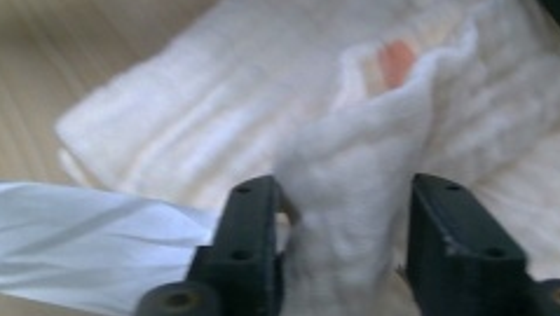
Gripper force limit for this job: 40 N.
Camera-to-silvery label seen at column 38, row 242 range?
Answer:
about 14.2cm
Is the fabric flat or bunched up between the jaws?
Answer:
Bunched up
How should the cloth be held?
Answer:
Grip a fold of it firmly between the jaws and lift it slowly so it doesn't slip.
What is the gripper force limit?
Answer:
40 N
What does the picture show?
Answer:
A black gripper is around a fold of pale fabric, with a shiny white strip at the left and a wood-look surface behind.
